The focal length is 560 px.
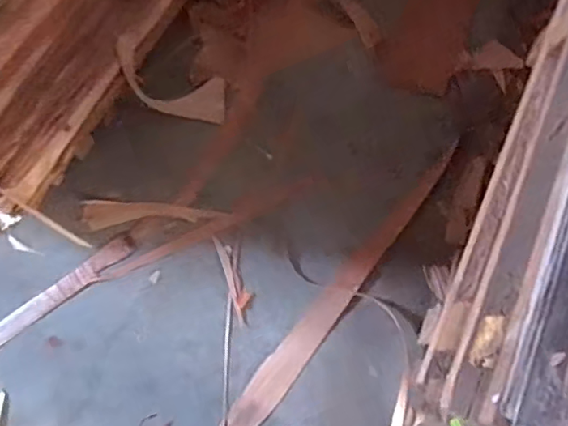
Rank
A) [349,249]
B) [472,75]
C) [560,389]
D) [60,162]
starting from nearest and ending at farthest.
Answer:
[560,389], [60,162], [349,249], [472,75]

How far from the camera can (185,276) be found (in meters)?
1.254

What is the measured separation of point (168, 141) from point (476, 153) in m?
0.747

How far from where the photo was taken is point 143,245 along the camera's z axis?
1268mm

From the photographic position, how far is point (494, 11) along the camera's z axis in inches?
58.13

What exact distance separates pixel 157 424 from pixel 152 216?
0.457 metres

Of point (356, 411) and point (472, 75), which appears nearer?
point (356, 411)

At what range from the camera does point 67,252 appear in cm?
124.8

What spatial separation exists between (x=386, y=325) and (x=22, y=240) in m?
0.836

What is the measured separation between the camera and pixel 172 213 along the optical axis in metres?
1.287

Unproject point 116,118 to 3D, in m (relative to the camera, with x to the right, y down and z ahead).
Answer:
(-0.401, -0.226, 1.324)

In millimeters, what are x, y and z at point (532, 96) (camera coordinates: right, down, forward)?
(371, -173, 842)

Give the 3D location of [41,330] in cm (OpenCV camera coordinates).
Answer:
(-53.2, 25.7, 120.6)

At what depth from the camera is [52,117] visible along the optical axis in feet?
3.494

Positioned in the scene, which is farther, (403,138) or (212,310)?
(403,138)

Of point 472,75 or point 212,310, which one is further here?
point 472,75

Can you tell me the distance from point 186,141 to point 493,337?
0.897 m

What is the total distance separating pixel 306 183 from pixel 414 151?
0.292m

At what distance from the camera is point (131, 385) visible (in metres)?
1.185

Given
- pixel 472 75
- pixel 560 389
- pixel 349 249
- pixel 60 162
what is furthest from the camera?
pixel 472 75

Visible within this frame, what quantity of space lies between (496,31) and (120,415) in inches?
51.69

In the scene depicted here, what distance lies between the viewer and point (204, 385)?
1200mm

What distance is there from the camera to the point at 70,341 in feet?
3.929
